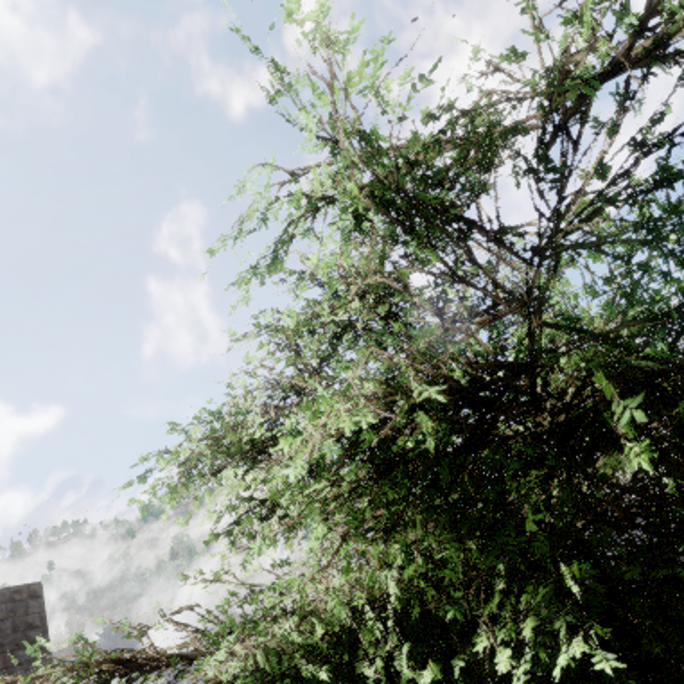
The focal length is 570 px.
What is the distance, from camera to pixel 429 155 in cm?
212

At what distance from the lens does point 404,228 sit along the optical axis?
217cm

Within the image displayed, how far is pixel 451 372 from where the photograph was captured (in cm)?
260

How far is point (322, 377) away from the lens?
5.17 meters

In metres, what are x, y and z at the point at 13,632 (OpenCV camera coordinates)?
(-7.19, 6.35, 12.46)

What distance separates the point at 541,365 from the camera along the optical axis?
252cm

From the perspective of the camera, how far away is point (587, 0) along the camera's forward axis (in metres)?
1.55

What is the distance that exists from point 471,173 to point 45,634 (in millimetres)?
15016

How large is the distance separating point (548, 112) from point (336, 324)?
3.43 metres

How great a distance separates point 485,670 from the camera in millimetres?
3041

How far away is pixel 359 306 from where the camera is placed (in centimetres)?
433

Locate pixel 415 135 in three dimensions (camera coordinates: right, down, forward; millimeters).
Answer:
(258, -723, 2007)

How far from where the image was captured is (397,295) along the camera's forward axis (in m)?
2.32

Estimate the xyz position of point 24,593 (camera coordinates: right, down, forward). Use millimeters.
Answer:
(-7276, 5732, 13038)
